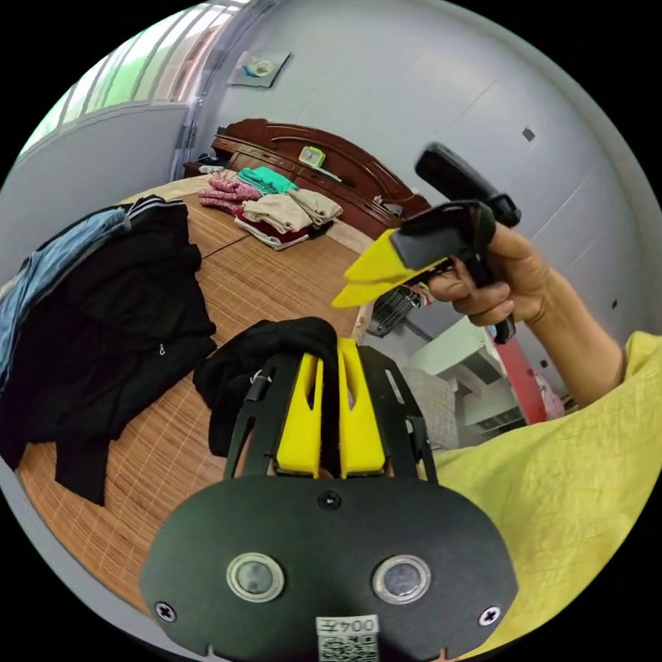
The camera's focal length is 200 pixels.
Input: Can you tell how far the spot at (335, 284) is from the camera?
Output: 1213 mm
Input: Quick one: the spot at (280, 215) or the spot at (328, 249), which is farther out from the camera?
Output: the spot at (328, 249)
Input: How far back from the lens is the spot at (184, 207)?
Output: 787 mm
